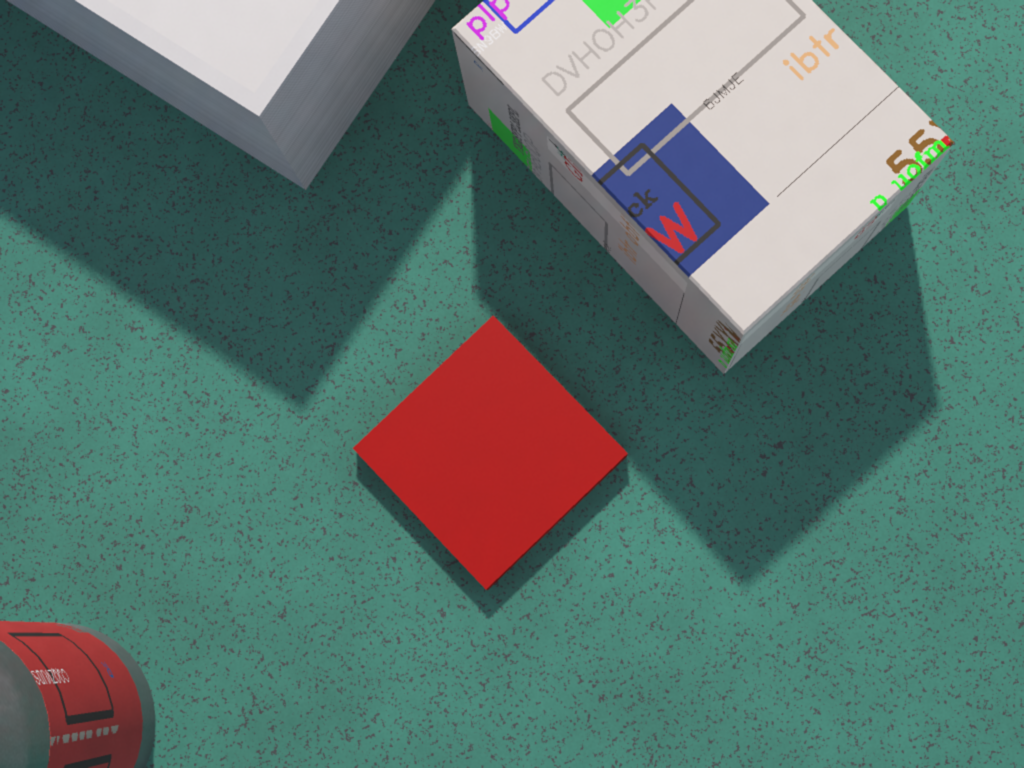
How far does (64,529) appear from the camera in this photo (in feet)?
1.679

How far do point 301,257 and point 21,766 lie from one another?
0.193m

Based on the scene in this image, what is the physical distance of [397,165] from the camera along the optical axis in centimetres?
52.5

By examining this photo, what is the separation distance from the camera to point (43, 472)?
0.515m

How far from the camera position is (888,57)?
522 millimetres

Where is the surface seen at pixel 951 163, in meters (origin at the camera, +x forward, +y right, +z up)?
(0.516, 0.137, 0.069)

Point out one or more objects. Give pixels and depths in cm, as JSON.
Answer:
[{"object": "tile", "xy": [490, 452], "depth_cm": 50.0}]

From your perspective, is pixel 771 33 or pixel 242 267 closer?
pixel 771 33

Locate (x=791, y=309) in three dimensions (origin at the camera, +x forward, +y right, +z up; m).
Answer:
(0.501, 0.084, 0.023)

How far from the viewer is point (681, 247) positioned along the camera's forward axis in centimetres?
44.7

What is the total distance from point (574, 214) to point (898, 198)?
4.08 inches

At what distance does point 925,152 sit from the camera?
1.469ft

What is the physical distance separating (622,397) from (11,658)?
0.199 meters

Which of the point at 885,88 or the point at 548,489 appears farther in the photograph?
the point at 548,489

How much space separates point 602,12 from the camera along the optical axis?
458 mm

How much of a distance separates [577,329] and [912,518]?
117mm

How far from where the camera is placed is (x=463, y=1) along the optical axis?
0.532 metres
